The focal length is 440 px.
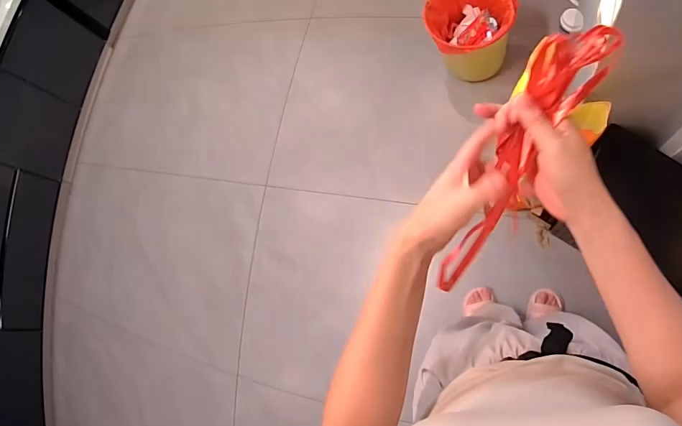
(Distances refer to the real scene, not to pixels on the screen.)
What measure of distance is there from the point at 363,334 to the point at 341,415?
0.084 metres

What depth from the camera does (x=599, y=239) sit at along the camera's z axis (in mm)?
335

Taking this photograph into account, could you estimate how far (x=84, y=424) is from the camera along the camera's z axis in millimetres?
1670

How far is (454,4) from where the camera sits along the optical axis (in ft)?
4.258

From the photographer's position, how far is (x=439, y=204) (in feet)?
1.341

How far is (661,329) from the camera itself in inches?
11.42

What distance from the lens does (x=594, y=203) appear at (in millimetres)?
328

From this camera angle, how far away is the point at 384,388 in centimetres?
40.5

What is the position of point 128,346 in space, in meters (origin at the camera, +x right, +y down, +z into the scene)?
(-0.957, 0.568, 1.722)

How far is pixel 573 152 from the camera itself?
323 mm

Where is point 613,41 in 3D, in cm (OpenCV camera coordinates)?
(23.2, -15.4, 31.2)

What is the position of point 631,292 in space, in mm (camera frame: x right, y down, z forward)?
(241, 70, 310)

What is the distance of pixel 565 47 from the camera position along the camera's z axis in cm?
31.4

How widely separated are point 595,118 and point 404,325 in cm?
64.5
